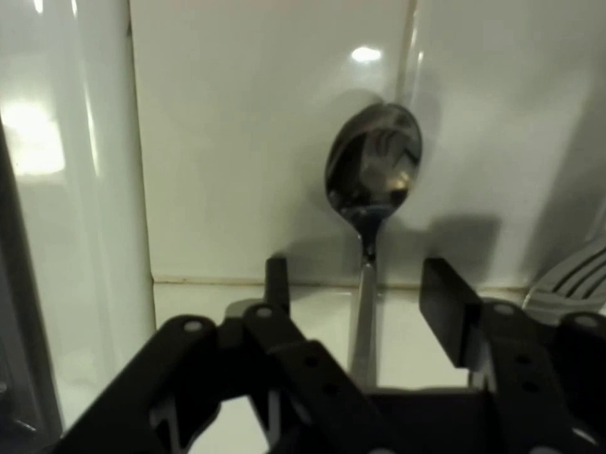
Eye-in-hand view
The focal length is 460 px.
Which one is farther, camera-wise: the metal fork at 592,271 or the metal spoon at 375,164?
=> the metal fork
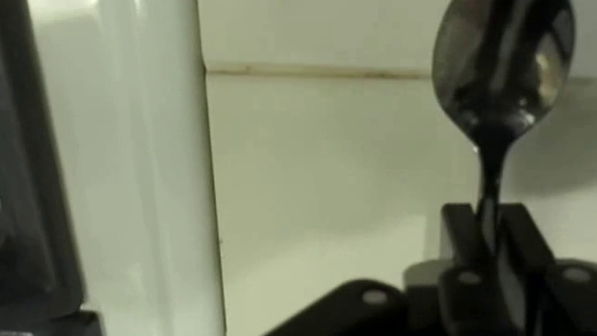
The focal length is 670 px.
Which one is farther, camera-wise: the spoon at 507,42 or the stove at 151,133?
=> the stove
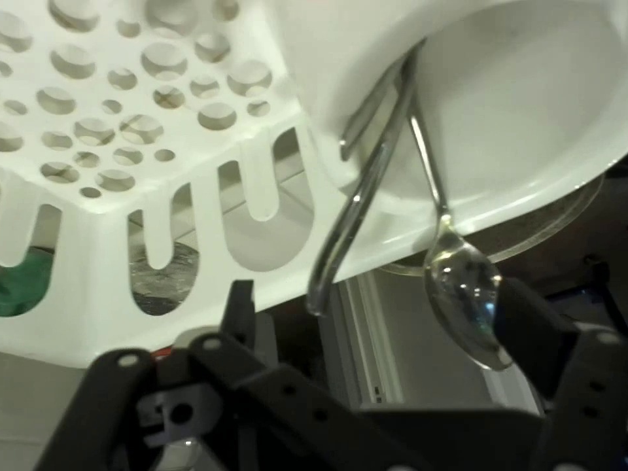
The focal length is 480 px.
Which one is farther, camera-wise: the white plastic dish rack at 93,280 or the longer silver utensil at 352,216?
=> the white plastic dish rack
